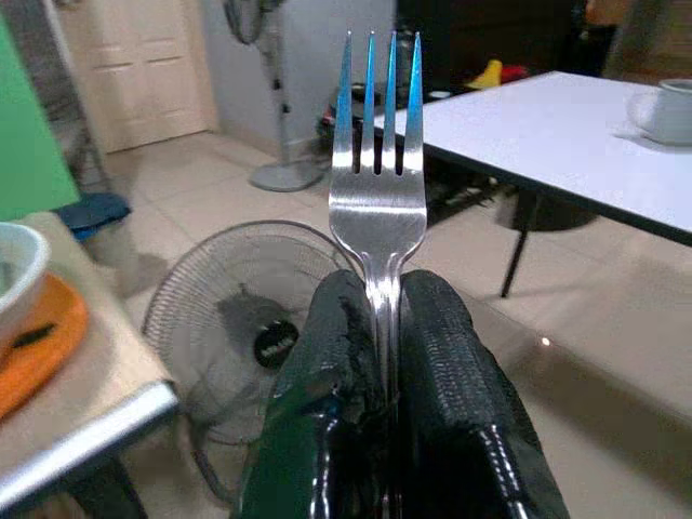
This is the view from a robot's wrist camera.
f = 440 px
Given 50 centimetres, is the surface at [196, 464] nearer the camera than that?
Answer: no
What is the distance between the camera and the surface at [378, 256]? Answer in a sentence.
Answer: That's 10.3 centimetres.
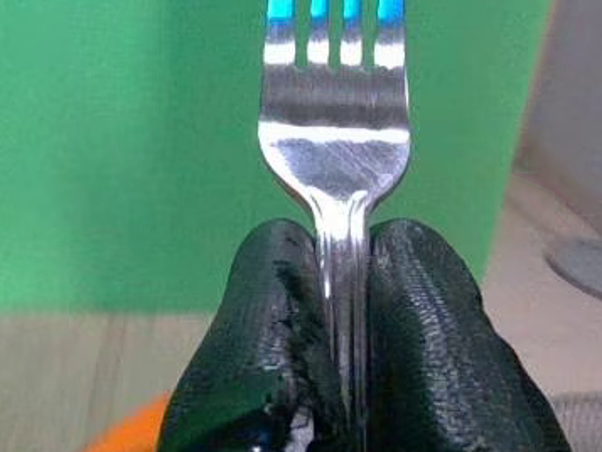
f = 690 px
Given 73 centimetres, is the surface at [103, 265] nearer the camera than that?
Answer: yes
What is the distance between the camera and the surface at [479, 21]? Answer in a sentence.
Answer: That's 37.5 centimetres.
